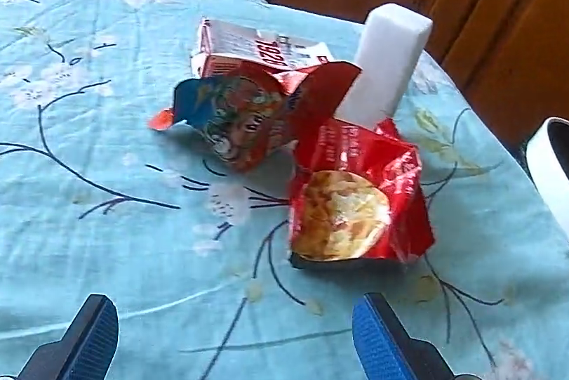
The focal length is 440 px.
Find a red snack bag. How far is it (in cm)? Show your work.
Location: (358, 199)
Edges: (289, 194), (420, 186)
Span in the image = sqrt((420 - 289)^2 + (194 - 186)^2) = 131 px
Real span: about 6.0 cm
Depth = focal length * real span / span in the image = 440 * 6.0 / 131 = 20.2 cm
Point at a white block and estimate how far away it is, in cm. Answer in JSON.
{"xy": [390, 66], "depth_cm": 23.1}
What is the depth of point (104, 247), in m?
0.189
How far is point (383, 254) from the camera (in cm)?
17.7
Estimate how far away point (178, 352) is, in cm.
16.7
